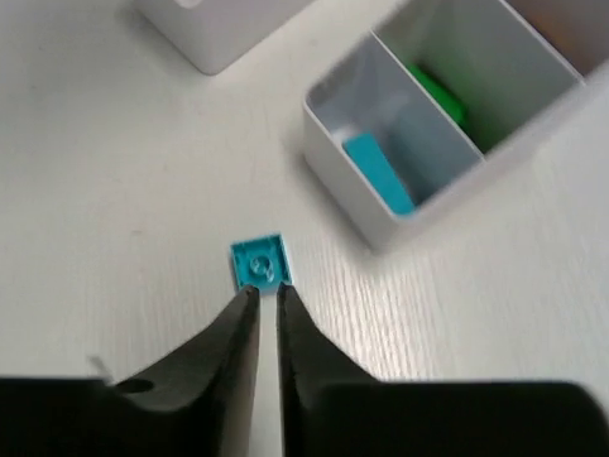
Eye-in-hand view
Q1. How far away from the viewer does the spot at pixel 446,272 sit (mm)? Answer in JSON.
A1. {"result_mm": 320}

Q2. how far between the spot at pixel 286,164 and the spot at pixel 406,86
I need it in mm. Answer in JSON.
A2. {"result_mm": 105}

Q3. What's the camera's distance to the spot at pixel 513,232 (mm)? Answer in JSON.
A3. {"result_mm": 329}

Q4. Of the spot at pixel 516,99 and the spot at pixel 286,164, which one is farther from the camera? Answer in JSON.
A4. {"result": "spot at pixel 286,164"}

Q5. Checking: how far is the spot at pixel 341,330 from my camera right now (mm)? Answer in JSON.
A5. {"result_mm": 106}

